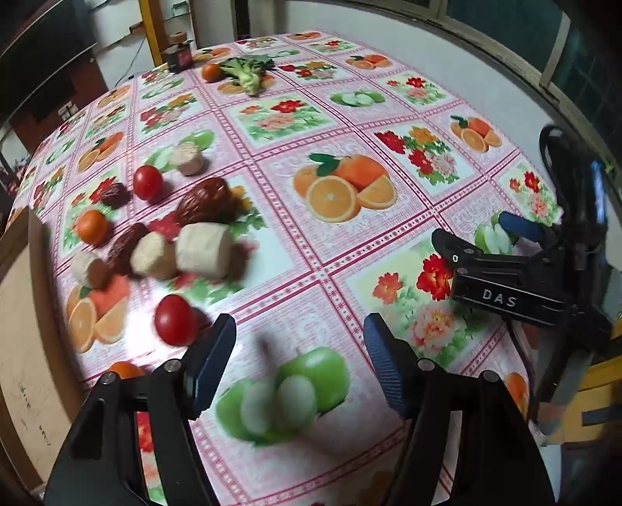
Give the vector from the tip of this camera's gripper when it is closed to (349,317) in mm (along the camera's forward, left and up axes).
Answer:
(13, -31, -3)

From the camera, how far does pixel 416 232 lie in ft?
0.539

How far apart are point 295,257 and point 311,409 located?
99 mm

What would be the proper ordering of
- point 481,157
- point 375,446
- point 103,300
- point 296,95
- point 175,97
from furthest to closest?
point 175,97 → point 296,95 → point 481,157 → point 103,300 → point 375,446

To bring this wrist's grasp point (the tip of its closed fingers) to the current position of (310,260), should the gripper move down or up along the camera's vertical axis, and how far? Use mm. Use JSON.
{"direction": "up", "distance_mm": 31}

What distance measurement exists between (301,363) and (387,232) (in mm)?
107

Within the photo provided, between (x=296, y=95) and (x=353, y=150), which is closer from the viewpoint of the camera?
(x=353, y=150)

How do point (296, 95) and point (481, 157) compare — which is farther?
point (296, 95)

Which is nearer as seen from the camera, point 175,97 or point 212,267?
point 212,267

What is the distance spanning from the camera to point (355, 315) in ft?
0.471

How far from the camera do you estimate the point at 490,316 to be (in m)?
0.133

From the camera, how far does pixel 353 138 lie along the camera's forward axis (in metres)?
0.208

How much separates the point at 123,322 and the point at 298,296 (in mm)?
144

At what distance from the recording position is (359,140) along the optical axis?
20.6 centimetres

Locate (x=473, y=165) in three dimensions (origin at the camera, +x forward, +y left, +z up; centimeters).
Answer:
(19.4, -18.6, 9.7)

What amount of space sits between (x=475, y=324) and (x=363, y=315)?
87 millimetres

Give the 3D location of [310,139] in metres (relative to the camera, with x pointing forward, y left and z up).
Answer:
(0.209, -0.011, 0.110)

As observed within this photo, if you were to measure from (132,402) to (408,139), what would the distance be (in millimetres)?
285

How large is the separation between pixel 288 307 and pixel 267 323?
0.055 ft

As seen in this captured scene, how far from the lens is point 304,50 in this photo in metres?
0.333

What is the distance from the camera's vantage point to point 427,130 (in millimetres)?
216

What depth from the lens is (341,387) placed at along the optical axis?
0.415ft

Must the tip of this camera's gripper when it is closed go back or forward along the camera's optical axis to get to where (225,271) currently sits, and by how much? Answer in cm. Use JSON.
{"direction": "forward", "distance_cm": 2.6}

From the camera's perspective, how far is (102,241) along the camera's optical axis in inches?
7.04

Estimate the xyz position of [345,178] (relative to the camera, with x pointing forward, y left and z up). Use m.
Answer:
(0.188, -0.038, 0.063)

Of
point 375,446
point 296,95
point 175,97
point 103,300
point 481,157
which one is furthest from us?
point 175,97

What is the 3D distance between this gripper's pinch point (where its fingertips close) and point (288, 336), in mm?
19
